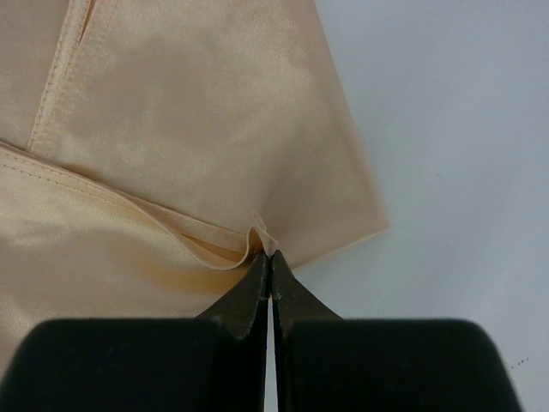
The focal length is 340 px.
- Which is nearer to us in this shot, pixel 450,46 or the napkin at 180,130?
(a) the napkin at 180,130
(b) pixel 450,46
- a
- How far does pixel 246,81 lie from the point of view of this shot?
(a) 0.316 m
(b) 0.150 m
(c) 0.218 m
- b
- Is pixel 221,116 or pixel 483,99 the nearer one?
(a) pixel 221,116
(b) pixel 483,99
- a
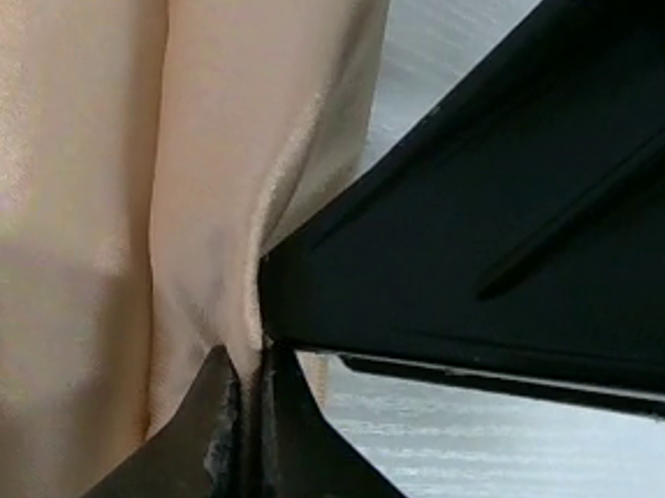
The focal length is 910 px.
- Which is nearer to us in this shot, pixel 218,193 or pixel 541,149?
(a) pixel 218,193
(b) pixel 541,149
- b
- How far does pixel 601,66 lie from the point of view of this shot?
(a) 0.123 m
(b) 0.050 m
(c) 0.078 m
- a
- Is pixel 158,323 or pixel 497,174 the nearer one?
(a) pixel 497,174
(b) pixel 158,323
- a
